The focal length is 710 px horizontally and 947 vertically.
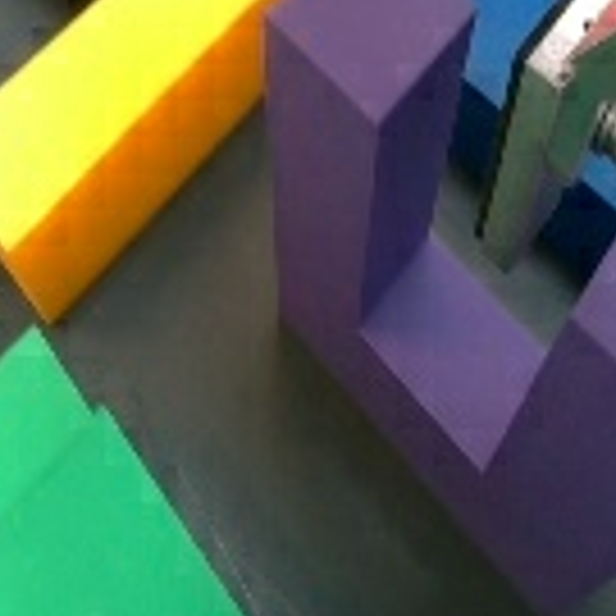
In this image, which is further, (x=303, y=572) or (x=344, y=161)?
(x=303, y=572)

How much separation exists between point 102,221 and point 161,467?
2.26 inches

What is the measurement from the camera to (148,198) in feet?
0.743

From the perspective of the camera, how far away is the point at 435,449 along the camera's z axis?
0.609 feet

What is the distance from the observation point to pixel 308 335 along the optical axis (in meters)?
0.215

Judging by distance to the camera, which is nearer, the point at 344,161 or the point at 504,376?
the point at 344,161

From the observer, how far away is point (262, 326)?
0.725ft

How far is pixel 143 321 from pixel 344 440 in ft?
0.221

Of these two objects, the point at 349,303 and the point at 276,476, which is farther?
the point at 276,476

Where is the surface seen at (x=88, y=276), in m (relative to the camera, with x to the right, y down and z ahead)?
(-0.068, -0.008, 0.222)

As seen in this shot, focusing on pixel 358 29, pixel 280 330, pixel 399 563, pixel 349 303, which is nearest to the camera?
pixel 358 29

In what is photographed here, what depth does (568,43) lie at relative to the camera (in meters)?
0.105

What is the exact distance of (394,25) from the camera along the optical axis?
132 millimetres

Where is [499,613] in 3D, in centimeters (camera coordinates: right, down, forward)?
(5.0, 6.0, 19.3)

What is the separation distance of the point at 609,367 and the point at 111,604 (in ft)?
0.255

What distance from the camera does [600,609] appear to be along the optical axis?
194mm

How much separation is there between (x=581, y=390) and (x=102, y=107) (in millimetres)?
144

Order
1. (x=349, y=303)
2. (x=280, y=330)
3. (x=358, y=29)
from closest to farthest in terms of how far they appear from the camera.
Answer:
(x=358, y=29), (x=349, y=303), (x=280, y=330)

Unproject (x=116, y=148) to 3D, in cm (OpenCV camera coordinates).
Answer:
(-5.5, -3.4, 20.1)

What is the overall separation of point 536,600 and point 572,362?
88 mm

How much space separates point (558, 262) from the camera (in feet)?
0.748

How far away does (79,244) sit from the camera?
21.1 cm

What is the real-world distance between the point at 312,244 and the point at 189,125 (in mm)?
70
